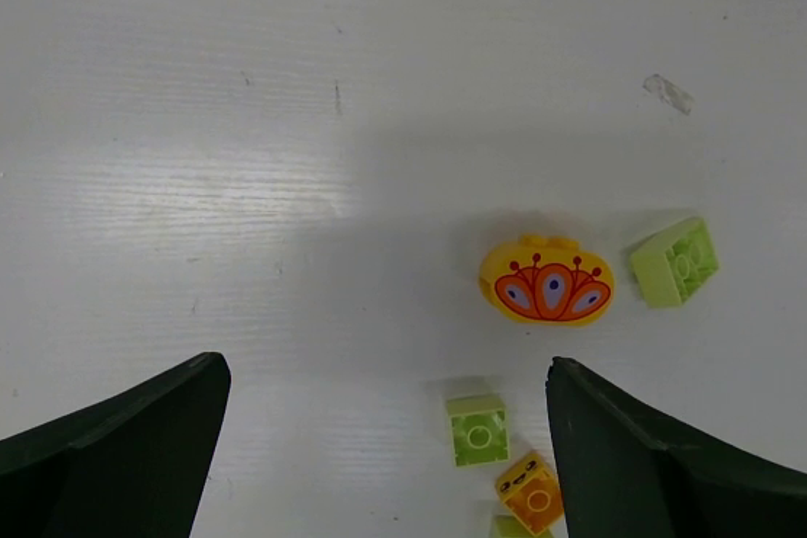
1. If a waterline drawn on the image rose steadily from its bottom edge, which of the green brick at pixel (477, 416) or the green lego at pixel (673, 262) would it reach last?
the green lego
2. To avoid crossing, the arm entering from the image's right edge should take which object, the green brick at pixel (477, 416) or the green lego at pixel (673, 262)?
the green lego
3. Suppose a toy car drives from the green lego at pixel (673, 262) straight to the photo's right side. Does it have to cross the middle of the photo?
no
